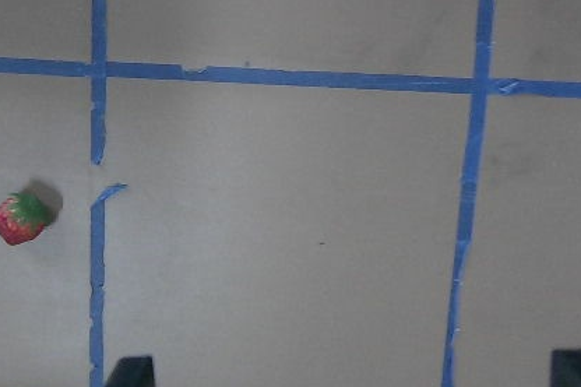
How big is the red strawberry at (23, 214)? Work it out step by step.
Physical size ~ 3.1 cm
Opposite edges: (2, 236), (38, 200)
Size in the image = sqrt((38 - 2)**2 + (236 - 200)**2) = 51 px
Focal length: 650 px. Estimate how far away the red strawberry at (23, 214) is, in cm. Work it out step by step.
Distance from the camera = focal length * physical size / size in the image = 650 * 3.1 / 51 = 39.5 cm
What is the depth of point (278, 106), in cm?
41.7
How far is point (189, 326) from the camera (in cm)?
44.8
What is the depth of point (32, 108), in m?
0.426
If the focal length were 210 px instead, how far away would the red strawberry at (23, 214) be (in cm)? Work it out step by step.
Distance from the camera = focal length * physical size / size in the image = 210 * 3.1 / 51 = 12.8 cm
